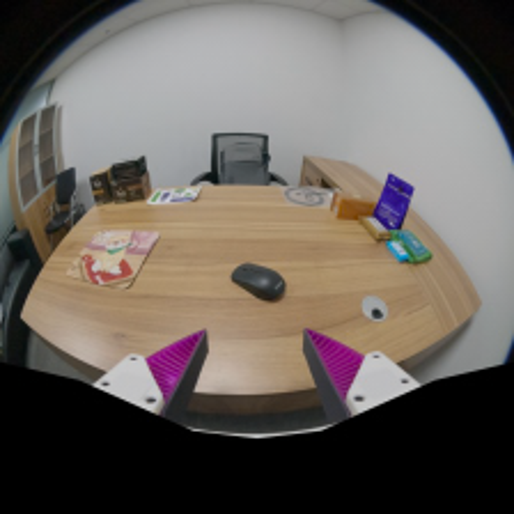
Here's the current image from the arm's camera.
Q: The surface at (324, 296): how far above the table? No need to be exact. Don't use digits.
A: zero inches
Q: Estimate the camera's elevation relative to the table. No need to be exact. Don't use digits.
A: twelve inches
